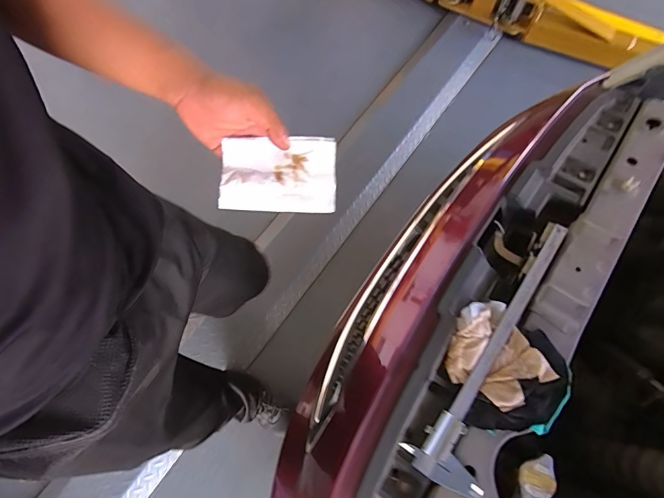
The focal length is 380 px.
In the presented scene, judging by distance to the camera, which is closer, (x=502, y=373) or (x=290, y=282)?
(x=502, y=373)

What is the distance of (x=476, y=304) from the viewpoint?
22.10 inches

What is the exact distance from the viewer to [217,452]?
1.147 meters

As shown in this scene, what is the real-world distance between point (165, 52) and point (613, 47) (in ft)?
6.022

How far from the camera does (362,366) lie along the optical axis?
2.705ft

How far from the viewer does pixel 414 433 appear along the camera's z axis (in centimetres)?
51.4

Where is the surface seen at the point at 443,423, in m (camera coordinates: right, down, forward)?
(0.143, 0.227, 0.508)

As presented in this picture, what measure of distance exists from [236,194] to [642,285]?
0.670 meters

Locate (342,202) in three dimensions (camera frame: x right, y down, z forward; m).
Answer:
(0.033, -0.175, 1.454)

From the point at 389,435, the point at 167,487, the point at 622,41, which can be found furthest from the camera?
the point at 622,41

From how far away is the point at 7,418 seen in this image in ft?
1.051

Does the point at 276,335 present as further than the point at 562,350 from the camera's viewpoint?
Yes

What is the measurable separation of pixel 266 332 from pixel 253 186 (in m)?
0.976

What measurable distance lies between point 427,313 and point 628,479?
0.319 m

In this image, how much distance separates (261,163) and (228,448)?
1.032m

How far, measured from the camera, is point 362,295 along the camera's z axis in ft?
2.441

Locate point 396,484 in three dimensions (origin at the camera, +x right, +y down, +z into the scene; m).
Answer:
(0.081, 0.303, 0.497)

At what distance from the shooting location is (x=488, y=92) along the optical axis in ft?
5.748

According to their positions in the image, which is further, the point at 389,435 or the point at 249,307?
the point at 249,307

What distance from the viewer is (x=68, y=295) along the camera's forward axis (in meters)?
0.299

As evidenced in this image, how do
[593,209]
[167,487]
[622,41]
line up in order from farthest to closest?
[622,41]
[167,487]
[593,209]

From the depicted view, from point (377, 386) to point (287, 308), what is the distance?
632 millimetres

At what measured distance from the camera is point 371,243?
1.520 meters
